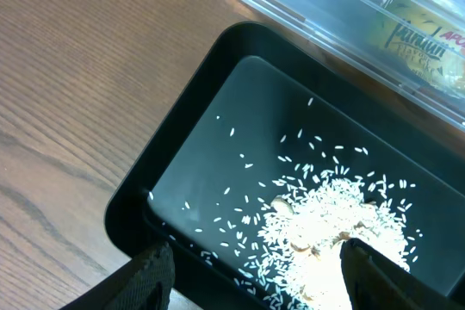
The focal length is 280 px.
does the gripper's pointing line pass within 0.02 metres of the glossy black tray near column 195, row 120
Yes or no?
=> No
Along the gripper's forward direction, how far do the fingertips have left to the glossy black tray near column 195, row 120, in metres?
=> 0.148
